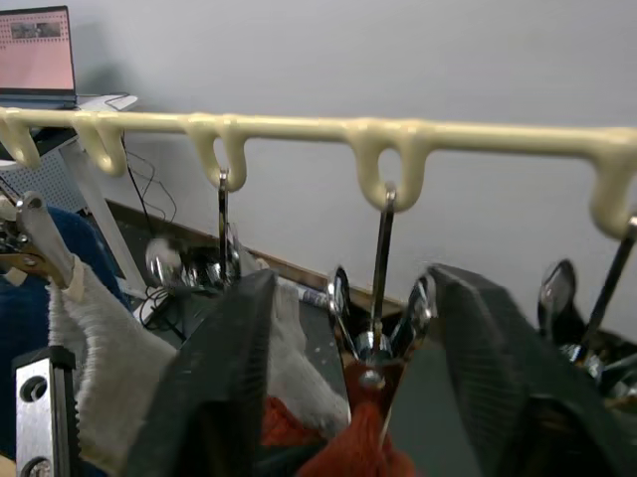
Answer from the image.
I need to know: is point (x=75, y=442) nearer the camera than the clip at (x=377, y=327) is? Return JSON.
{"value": false}
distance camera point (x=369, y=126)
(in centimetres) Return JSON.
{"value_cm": 10.3}
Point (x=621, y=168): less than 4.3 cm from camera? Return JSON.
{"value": false}
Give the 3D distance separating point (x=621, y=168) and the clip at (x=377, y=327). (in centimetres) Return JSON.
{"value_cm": 7.1}
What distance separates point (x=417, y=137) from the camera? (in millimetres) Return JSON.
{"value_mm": 99}
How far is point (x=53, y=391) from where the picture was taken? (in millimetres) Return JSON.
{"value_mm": 130}
